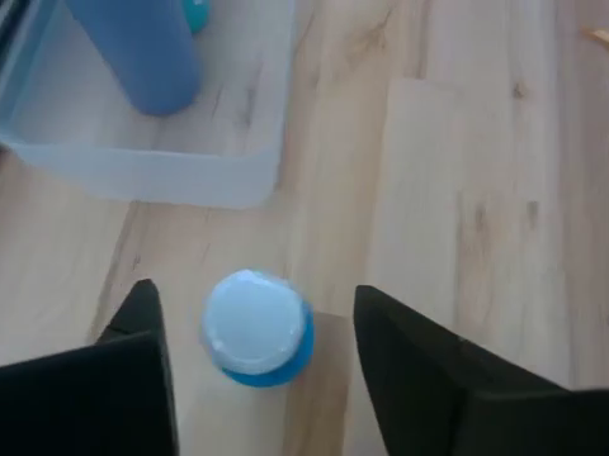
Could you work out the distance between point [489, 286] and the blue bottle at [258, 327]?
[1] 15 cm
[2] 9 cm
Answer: 1
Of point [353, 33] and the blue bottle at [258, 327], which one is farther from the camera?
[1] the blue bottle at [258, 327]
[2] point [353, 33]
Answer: 2
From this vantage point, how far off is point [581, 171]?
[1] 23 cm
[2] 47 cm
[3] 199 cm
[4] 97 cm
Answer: 1
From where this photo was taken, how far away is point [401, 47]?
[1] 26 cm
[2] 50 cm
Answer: 1
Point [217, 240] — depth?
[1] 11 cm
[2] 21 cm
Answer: 2
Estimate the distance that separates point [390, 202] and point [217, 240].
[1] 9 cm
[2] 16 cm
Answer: 1
